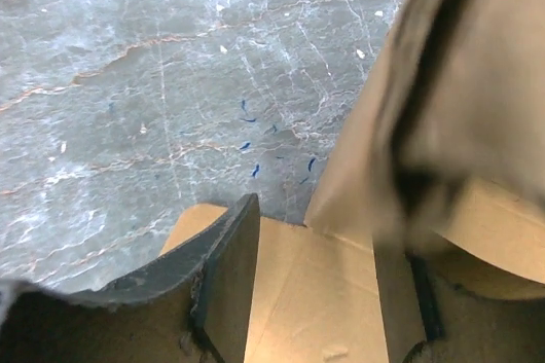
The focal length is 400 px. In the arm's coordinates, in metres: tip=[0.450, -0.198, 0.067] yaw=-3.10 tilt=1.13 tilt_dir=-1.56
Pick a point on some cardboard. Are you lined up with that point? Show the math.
Cardboard: pixel (316, 343)
Going straight down, the gripper lands at: (305, 214)
Gap right in the picture: about 0.005 m
Gap up in the picture: about -0.060 m
Picture right, in the arm's axes = (cos(yaw), sin(yaw)) = (cos(-3.10), sin(-3.10)) = (-0.999, -0.042)
Picture up, in the arm's axes = (-sin(yaw), cos(yaw)) = (0.042, -0.999)
Move = gap right * picture right + gap up * picture up = 0.005 * (-0.999, -0.042) + (-0.060) * (0.042, -0.999) = (-0.008, 0.060) m
Target = tip + move = (0.450, -0.198) + (-0.008, 0.060) = (0.442, -0.138) m
Length of the move = sqrt((-0.008)^2 + 0.060^2) = 0.061 m
Lined up (within 0.02 m)? 0.061 >= 0.02, so no
